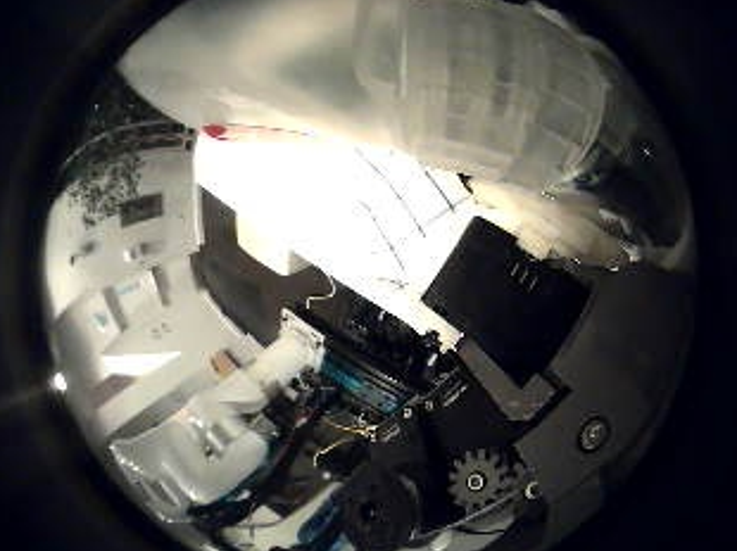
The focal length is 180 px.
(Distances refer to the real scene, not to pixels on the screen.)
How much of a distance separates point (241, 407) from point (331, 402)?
221 mm

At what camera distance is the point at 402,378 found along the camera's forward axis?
0.361m

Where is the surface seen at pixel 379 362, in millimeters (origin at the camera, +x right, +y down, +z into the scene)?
(23, 191, 377)

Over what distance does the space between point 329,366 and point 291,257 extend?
2.204 feet

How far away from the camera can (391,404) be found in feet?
1.267

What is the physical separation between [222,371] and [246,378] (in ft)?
7.273

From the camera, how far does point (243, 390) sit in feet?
0.861

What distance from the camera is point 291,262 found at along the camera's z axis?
93.1 centimetres

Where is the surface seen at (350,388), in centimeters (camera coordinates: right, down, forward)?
(-4.6, 29.4, 42.7)

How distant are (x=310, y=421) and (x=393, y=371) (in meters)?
0.215

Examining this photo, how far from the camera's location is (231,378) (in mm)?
274

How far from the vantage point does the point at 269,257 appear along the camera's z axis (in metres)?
0.972

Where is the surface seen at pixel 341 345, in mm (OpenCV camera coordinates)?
(-60, 154, 381)

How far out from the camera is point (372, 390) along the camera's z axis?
0.394 meters

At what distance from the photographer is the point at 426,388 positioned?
13.84 inches

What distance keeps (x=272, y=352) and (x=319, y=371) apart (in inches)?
5.99

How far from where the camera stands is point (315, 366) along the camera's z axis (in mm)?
437
